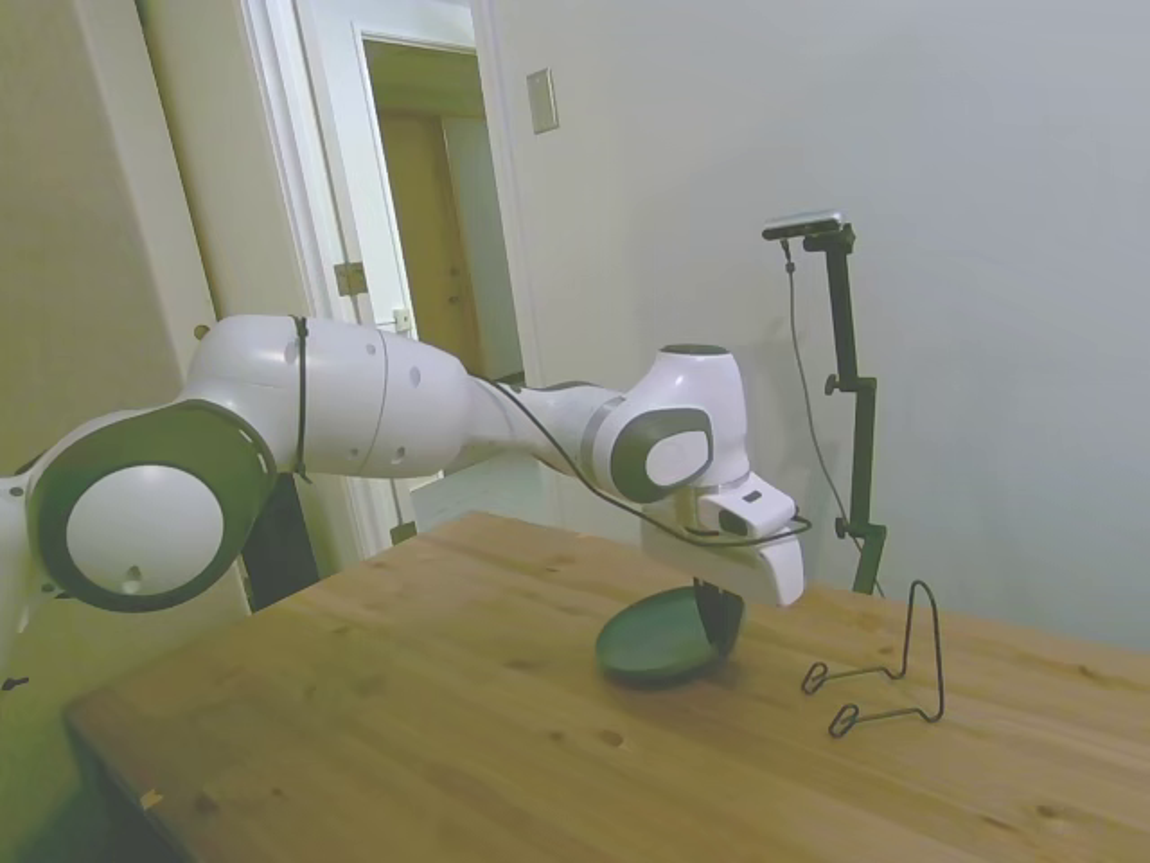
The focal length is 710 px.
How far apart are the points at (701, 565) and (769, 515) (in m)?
0.117
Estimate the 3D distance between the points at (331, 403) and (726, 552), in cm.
42.8
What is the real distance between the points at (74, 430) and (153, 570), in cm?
12.8
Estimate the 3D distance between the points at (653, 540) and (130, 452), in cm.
55.4
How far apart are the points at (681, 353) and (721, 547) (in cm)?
20.7
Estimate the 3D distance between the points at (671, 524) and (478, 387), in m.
0.277
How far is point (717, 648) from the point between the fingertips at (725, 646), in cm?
1.1
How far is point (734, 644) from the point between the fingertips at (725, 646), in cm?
1.1
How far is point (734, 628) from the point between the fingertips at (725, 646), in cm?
3.2
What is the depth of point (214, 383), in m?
0.430
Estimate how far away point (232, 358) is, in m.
0.432
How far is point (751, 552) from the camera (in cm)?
68.5
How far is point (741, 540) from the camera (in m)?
0.674
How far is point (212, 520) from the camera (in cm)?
37.5
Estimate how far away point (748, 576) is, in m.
0.696
